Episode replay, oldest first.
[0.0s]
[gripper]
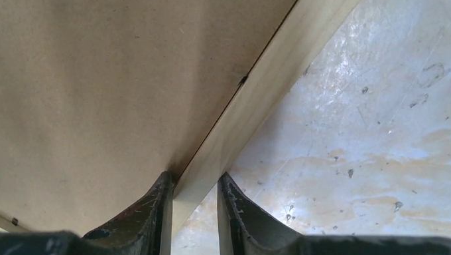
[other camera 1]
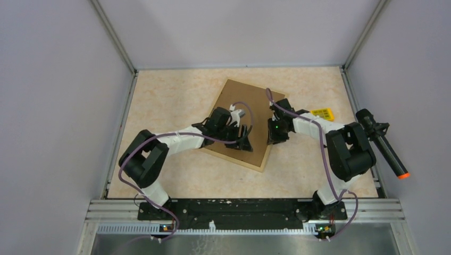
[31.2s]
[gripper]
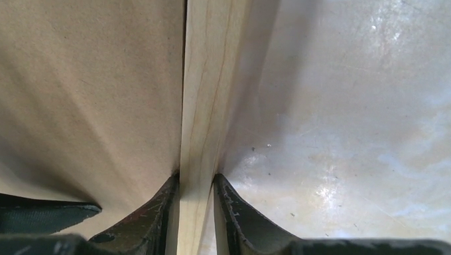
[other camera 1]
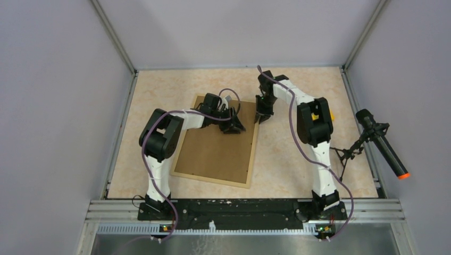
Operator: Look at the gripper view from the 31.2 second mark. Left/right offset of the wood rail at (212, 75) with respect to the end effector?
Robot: Just about 0.7 centimetres to the right.
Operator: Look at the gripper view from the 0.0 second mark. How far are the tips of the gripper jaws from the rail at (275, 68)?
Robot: That's about 6.9 centimetres.
